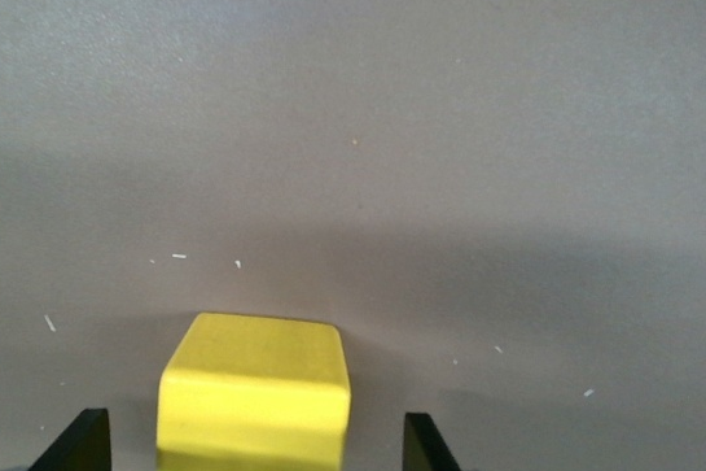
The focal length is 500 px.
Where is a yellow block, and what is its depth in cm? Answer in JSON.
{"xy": [253, 422], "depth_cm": 13.0}
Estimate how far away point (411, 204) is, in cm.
16.7
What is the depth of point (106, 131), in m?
0.166
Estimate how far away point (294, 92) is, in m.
0.161
